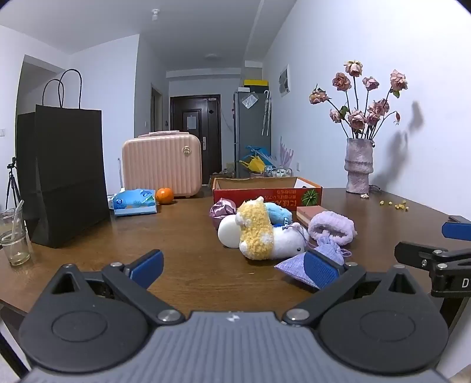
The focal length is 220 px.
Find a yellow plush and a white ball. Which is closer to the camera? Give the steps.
Yellow plush: at (255, 245), depth: about 34.3 cm
White ball: at (229, 230), depth: about 41.2 cm
Compare the depths: 34.3 < 41.2
Answer: yellow plush
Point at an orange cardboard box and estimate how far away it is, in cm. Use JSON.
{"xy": [288, 192], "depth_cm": 62.1}
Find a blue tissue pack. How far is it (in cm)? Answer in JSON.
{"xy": [138, 201], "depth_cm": 60.6}
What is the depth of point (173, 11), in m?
1.941
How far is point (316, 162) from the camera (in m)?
1.779
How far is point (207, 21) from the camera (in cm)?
229.1
